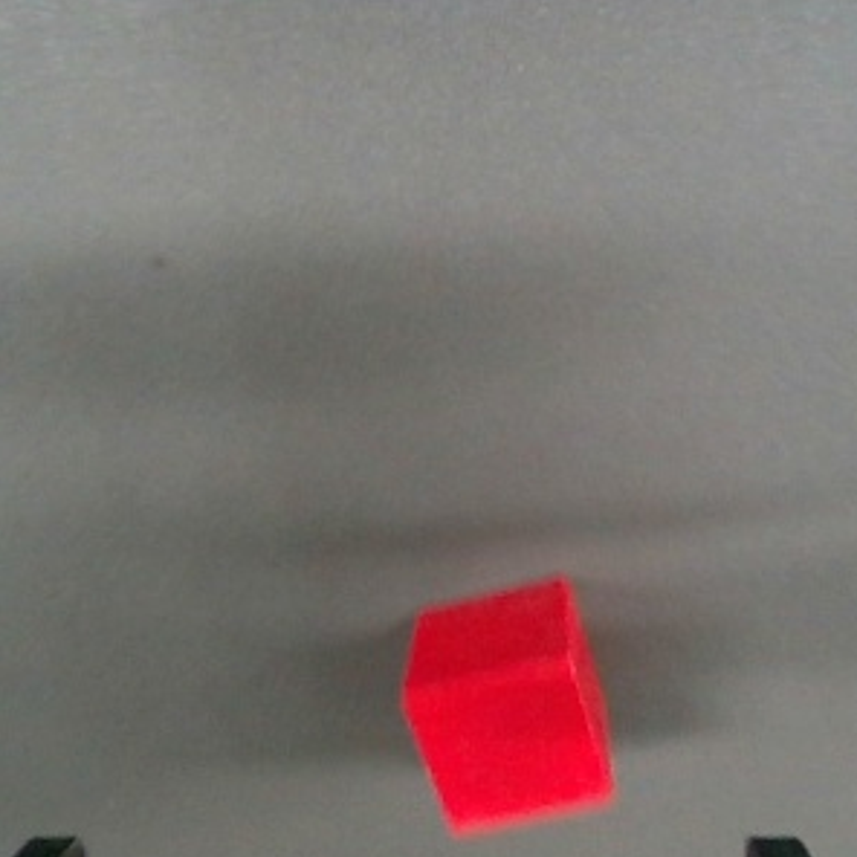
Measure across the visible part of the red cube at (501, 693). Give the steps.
True span ≈ 4.9 cm
Edges: (477, 596), (533, 821)
Span in the image = √((533 - 477)² + (821 - 596)²) = 232 px
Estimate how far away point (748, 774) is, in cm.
26.3
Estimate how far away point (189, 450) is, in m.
0.239
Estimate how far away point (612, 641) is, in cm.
25.2
